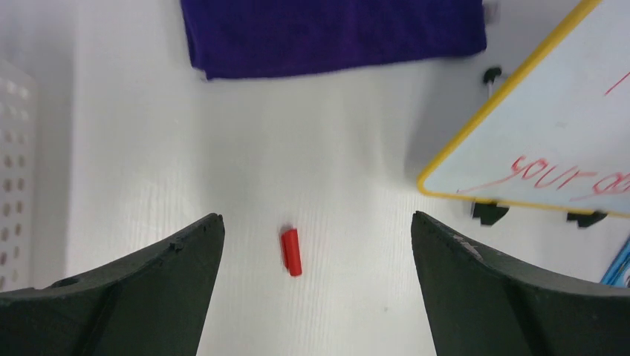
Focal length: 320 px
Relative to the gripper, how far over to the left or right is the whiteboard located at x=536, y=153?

18.2 centimeters to the right.

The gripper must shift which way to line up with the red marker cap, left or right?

Left.

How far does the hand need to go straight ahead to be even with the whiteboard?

Approximately 10.1 centimeters.

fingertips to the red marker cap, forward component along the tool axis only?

Approximately 5.8 centimeters.

